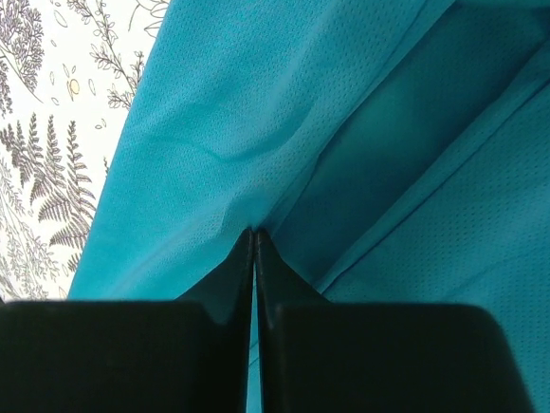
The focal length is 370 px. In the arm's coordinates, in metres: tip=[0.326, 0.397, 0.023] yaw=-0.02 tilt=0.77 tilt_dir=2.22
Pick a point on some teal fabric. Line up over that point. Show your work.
Teal fabric: at (359, 108)
Where the gripper would land: (254, 237)
Gap right in the image ≈ 0.039 m
Gap up in the image ≈ 0.053 m
Image right, in the arm's axes = (cos(yaw), sin(yaw)) = (cos(-0.02), sin(-0.02)) = (1.000, -0.020)
Image up, in the arm's axes = (-sin(yaw), cos(yaw)) = (0.020, 1.000)
Move = gap right * image right + gap up * image up = 0.039 * (1.000, -0.020) + 0.053 * (0.020, 1.000) = (0.040, 0.052) m
New position = tip + move = (0.326, 0.397) + (0.040, 0.052) = (0.366, 0.449) m
Distance to move = sqrt(0.040^2 + 0.052^2) = 0.066 m
Lined up to begin with (within 0.02 m)? 0.066 >= 0.02, so no
